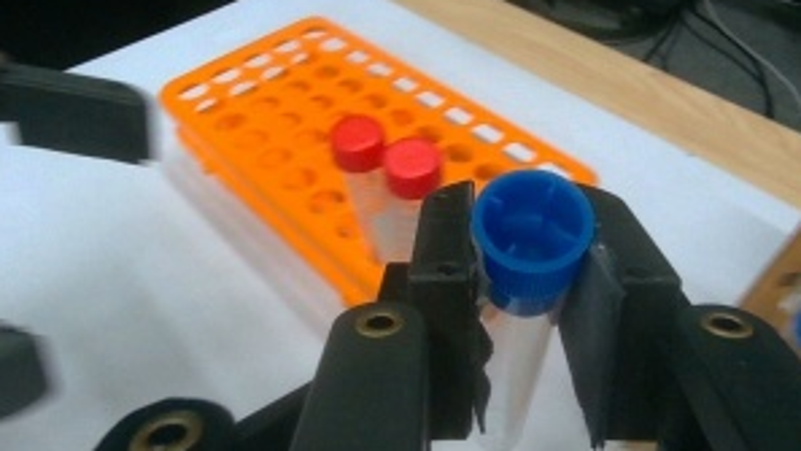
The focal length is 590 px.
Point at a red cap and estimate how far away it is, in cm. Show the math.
Position in the image: (411, 163)
Edges: (412, 139), (412, 198)
Span in pixels = 198 − 139 = 59 px
Physical span ≈ 2.0 cm
Depth = focal length × physical span ÷ span in pixels = 590 × 2.0 ÷ 59 = 20.0 cm
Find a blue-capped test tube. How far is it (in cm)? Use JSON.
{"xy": [535, 220], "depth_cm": 9.2}
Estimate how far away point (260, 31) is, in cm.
49.0
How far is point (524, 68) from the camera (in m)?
0.478
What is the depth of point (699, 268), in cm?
30.9
